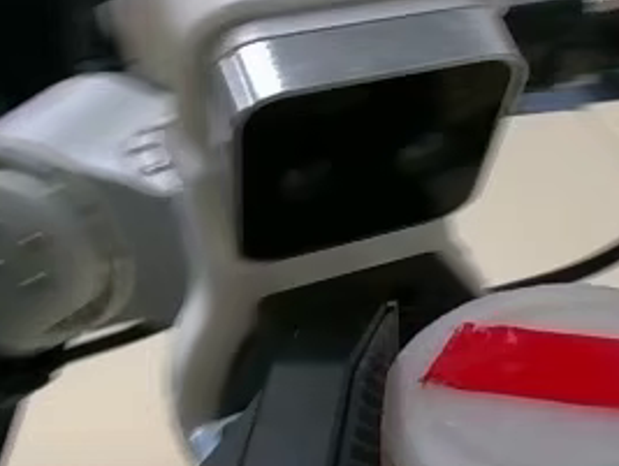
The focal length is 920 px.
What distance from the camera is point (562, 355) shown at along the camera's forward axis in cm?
8.2

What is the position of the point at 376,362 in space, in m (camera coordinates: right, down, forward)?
(0.006, 0.012, 0.085)

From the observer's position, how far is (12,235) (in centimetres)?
23.0

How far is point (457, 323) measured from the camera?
0.09 meters

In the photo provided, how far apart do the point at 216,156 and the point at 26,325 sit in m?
0.14

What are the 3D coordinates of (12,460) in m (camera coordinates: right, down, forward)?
(-0.134, 0.105, 0.445)

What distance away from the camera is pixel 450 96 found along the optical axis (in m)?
0.12

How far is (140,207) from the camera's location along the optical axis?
0.22 metres

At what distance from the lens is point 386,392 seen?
0.09 meters

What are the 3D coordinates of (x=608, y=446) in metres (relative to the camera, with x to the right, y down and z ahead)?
(0.026, 0.019, 0.075)

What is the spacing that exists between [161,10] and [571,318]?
0.07m

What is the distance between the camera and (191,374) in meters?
0.16

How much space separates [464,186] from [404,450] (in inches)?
2.68

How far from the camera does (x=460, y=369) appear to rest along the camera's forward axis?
3.37 inches

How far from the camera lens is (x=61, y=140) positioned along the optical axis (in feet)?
0.74
